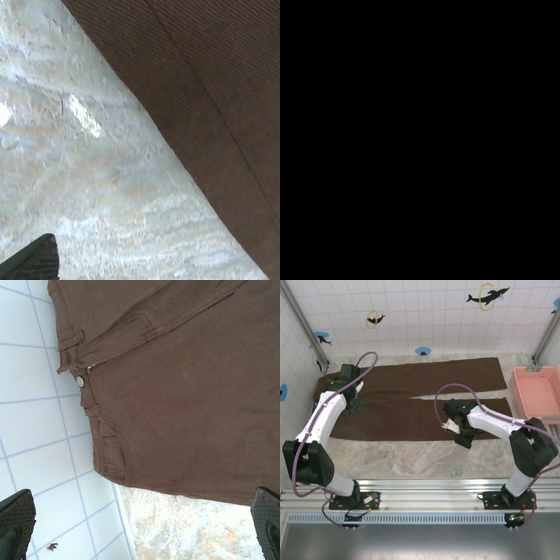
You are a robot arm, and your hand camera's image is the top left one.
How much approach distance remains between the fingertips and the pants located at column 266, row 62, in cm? 5.0
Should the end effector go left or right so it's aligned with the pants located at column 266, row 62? right
